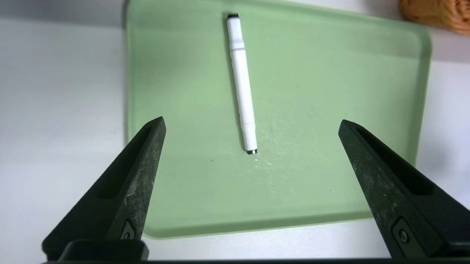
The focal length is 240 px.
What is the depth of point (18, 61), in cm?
22.1
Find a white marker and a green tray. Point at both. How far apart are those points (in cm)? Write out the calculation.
White marker: at (234, 25), depth: about 25.1 cm
Green tray: at (338, 62), depth: about 30.1 cm
Gap in the image plane: about 13.6 cm
Depth gap = 30.1 - 25.1 = 5.0 cm
Distance = sqrt(gap in the image plane^2 + depth gap^2) = sqrt(13.6^2 + 5.0^2) = 14.5 cm
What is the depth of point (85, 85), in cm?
23.7
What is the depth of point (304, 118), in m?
0.30
